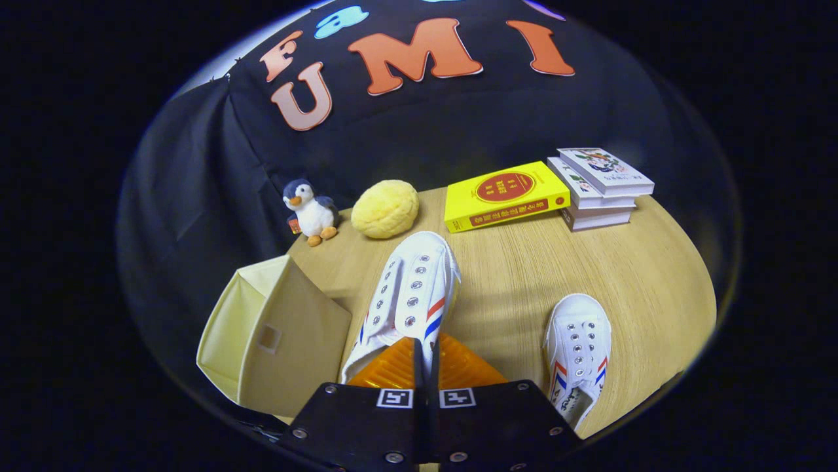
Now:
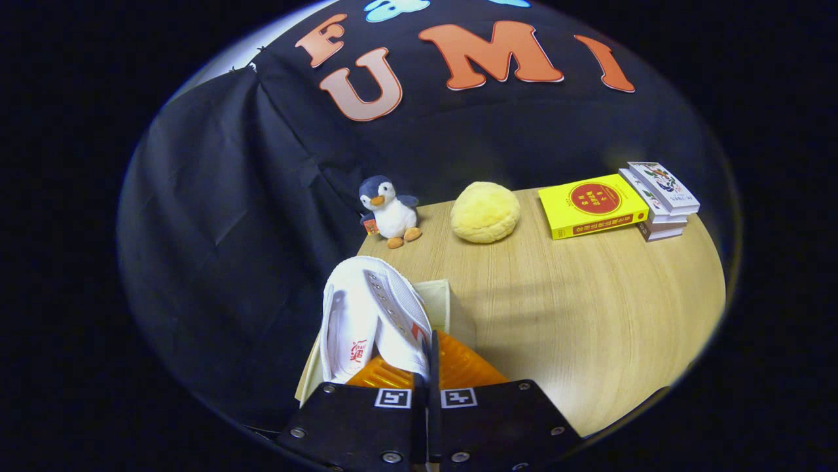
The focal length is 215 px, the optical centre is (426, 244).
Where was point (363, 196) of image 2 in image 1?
[284, 197]
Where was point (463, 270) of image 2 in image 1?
[357, 265]
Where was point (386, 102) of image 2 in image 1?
[319, 112]
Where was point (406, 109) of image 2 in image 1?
[336, 116]
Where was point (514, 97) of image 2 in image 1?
[433, 95]
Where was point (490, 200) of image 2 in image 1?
[382, 194]
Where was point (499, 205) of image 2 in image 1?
[389, 198]
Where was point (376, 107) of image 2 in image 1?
[312, 117]
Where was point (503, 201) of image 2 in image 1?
[395, 195]
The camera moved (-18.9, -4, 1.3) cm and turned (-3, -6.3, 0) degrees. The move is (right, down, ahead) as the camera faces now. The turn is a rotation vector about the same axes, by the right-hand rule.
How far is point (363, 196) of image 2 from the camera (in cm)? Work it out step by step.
Same point in image 1: (284, 197)
Lens distortion: too large to triangulate
Depth ~ 54.3 cm
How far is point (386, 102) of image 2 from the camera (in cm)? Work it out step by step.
Same point in image 1: (319, 112)
Lens distortion: too large to triangulate
Depth ~ 56.0 cm
